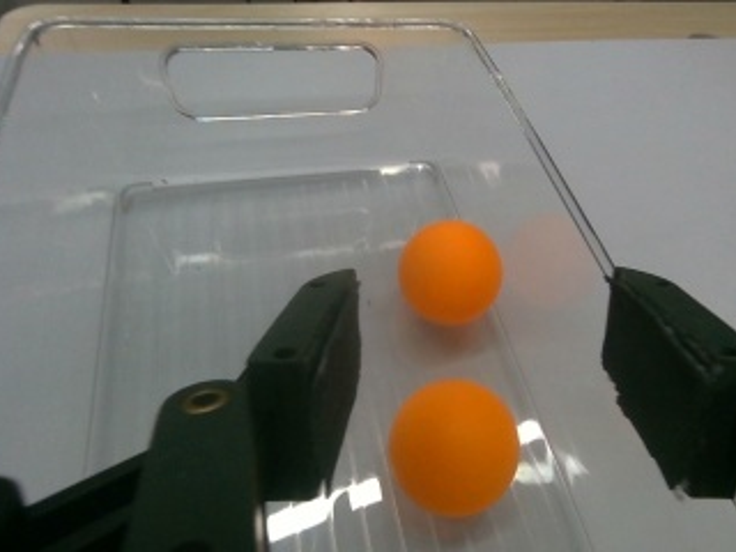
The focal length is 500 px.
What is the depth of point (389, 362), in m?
0.196
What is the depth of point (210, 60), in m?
0.287
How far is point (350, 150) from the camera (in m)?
0.263
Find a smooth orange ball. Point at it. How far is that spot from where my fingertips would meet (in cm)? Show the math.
Where the fingertips would meet: at (477, 309), depth ≈ 11.4 cm
Smooth orange ball: at (454, 445), depth ≈ 14.4 cm
Ahead = object depth - fingertip depth = 14.4 - 11.4 = 3.0 cm
Right of the fingertips ≈ -0.4 cm
Down from the fingertips ≈ 4.1 cm
Straight-line distance = sqrt(ahead^2 + right^2 + down^2) = sqrt(3.0^2 + (-0.4)^2 + 4.1^2) = 5.1 cm
